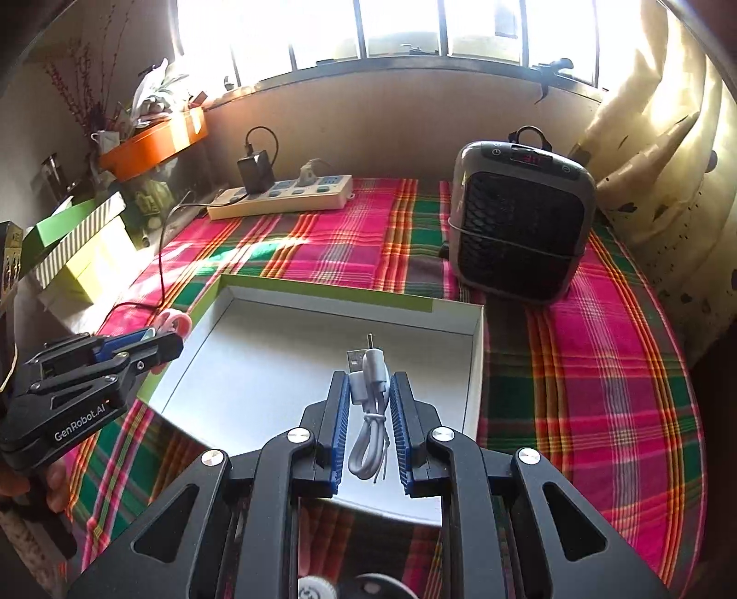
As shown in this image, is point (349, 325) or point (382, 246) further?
point (382, 246)

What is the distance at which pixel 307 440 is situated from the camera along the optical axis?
7.5 centimetres

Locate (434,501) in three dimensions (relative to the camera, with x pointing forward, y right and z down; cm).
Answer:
(13.9, 4.1, 11.5)

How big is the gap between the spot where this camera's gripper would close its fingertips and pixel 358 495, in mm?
80

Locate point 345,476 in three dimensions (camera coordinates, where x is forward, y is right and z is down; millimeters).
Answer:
(156, -13, 104)

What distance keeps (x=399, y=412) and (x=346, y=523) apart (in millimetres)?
107

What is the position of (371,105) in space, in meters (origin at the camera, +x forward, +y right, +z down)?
(0.407, 0.010, -0.358)

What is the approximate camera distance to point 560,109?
29.7cm

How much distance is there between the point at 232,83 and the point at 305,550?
74.4 centimetres

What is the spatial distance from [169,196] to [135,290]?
25.2 centimetres

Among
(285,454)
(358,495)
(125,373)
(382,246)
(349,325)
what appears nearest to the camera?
(285,454)

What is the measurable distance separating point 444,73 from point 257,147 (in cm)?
40.5

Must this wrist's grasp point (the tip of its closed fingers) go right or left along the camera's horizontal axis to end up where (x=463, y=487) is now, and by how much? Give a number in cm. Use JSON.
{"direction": "right", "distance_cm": 2.2}

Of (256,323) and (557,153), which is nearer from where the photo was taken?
(256,323)

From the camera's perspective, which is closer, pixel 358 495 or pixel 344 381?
pixel 344 381

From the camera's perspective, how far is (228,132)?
19.17 inches

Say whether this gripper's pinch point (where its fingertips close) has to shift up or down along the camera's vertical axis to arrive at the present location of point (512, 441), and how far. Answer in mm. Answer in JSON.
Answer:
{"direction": "down", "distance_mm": 52}

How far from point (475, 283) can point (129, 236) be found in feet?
2.104

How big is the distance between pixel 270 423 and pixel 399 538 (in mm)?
119

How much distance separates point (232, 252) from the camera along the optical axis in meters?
0.349

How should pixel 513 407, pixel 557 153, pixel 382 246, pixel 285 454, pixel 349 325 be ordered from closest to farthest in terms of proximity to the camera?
pixel 285 454 → pixel 513 407 → pixel 349 325 → pixel 382 246 → pixel 557 153

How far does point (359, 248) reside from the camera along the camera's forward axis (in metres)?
0.315

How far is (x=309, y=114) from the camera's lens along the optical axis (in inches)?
17.37

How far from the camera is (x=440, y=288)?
0.848 ft

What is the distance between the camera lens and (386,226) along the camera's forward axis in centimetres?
34.3

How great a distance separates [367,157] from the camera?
1.572 ft

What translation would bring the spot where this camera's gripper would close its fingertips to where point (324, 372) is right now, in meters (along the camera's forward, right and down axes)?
(0.081, -0.032, 0.011)
